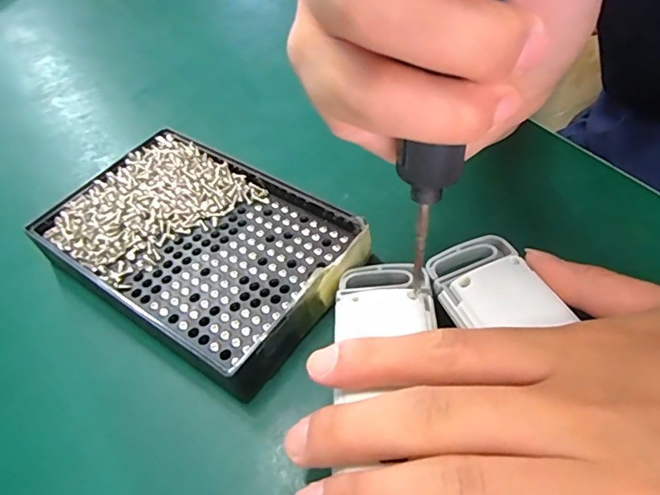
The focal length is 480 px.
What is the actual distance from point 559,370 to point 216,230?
163mm

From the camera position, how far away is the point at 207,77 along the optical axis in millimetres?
344

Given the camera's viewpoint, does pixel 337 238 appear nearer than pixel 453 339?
No

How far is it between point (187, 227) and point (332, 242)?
71mm

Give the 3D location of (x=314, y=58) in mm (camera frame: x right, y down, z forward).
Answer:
(-4, -51, 129)

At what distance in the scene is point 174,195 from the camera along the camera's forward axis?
0.242 metres

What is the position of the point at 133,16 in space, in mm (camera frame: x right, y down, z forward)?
(-168, -198, 422)

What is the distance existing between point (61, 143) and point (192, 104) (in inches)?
3.30

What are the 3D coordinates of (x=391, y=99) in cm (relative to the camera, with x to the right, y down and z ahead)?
(1.5, -3.5, 11.2)

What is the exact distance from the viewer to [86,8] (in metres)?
0.441

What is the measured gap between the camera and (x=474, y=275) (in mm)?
185

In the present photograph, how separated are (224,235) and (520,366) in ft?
0.484

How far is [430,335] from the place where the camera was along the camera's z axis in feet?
0.500

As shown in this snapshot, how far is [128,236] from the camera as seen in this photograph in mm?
233

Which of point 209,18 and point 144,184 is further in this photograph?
point 209,18

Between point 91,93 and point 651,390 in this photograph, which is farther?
point 91,93

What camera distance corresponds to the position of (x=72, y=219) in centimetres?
23.9

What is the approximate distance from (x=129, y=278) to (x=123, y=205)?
4.1cm

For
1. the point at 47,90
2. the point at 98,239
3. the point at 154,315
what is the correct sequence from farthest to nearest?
the point at 47,90 → the point at 98,239 → the point at 154,315

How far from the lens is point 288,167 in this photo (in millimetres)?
280

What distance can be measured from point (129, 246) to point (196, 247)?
0.032 m

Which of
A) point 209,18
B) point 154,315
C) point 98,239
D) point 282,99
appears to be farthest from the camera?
point 209,18

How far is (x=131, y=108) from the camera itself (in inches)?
12.96
